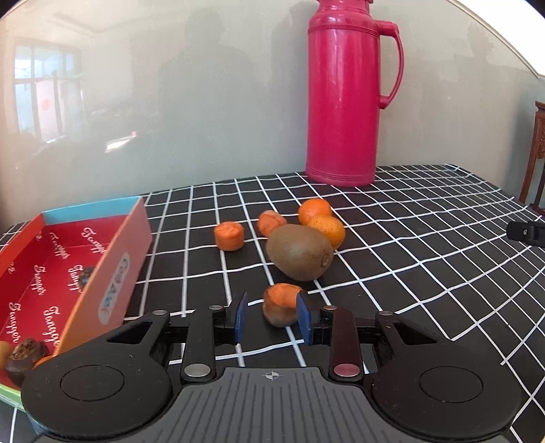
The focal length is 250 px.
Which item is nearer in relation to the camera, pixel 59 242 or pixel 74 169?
pixel 59 242

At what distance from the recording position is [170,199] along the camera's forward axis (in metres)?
0.39

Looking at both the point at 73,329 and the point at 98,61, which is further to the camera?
the point at 98,61

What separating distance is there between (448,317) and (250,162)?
1.386 ft

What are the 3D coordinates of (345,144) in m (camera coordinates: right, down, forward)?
(0.120, -0.149, 0.390)

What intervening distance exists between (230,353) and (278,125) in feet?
1.38

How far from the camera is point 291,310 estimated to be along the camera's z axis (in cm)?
16.8

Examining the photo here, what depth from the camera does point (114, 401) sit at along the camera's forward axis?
4.2 centimetres

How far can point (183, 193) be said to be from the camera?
40.9cm

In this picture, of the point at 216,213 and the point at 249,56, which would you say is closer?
the point at 216,213

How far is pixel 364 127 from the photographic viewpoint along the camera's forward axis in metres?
0.38

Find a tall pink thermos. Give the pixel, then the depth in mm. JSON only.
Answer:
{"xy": [342, 102], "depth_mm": 357}

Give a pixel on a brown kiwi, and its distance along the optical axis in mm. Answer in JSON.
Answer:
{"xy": [299, 252], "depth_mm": 201}

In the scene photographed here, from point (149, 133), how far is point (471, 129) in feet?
2.88

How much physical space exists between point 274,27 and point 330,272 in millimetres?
440

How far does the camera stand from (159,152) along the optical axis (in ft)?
1.40

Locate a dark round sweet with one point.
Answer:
(25, 354)

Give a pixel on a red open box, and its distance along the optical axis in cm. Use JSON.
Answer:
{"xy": [112, 273], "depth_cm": 16.9}

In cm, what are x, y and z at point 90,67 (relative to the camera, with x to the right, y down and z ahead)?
(-33.6, -31.1, 30.1)

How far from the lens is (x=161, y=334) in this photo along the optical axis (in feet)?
0.26

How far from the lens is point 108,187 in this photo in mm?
427
